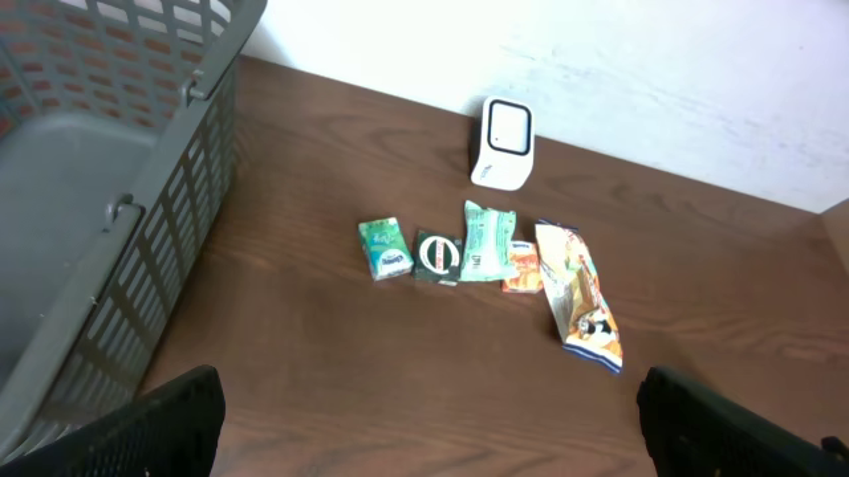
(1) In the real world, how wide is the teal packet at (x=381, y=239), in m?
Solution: 0.05 m
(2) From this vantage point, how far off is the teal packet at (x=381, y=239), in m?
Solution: 0.56 m
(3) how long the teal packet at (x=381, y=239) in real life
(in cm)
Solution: 8 cm
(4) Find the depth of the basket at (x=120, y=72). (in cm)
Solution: 47 cm
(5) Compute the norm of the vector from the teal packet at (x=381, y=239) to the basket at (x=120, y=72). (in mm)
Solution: 348 mm
